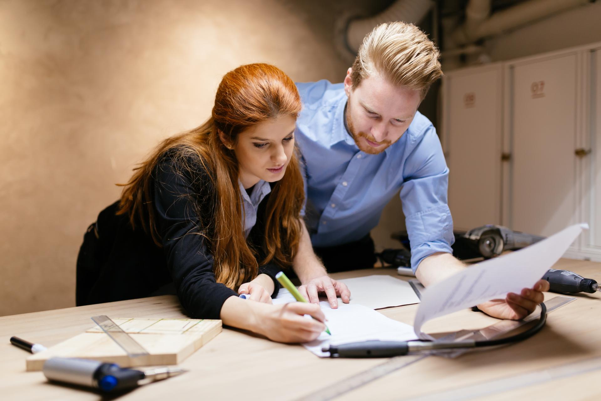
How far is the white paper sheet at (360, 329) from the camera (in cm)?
85.1
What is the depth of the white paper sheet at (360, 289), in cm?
113.9
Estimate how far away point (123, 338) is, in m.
0.77
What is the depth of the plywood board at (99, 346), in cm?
74.3
